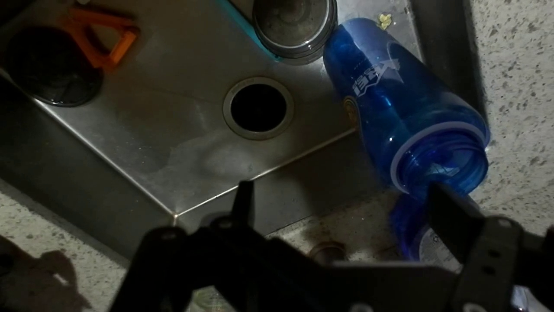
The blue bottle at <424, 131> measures 3.5 in across.
